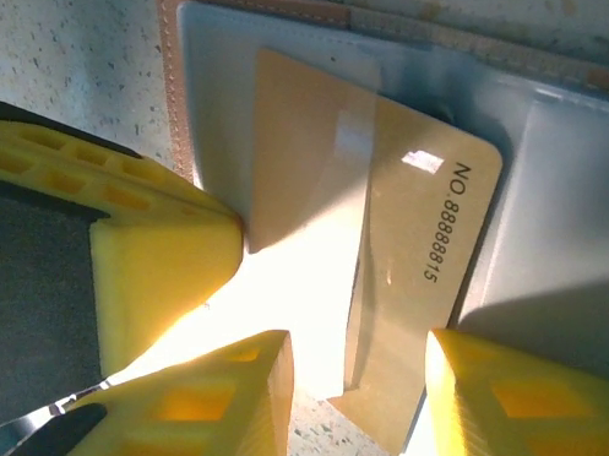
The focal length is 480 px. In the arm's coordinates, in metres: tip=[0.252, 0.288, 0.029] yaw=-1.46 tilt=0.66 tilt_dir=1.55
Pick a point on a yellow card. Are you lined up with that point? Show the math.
Yellow card: pixel (412, 232)
Going straight down, the gripper lands at: (393, 321)
Gap right in the image ≈ 0.004 m
Gap up in the image ≈ 0.023 m
Image right, in the arm's axes = (cos(yaw), sin(yaw)) = (cos(-1.46), sin(-1.46)) = (0.111, -0.994)
Image up, in the arm's axes = (-sin(yaw), cos(yaw)) = (0.994, 0.111)
Move = gap right × image right + gap up × image up = 0.004 × (0.111, -0.994) + 0.023 × (0.994, 0.111) = (0.023, -0.001) m
Goal = tip + move = (0.252, 0.288) + (0.023, -0.001) = (0.275, 0.287) m
Distance to move = √(0.023² + (-0.001)²) = 0.023 m
Lined up (within 0.02 m)? 0.023 ≥ 0.02, so no
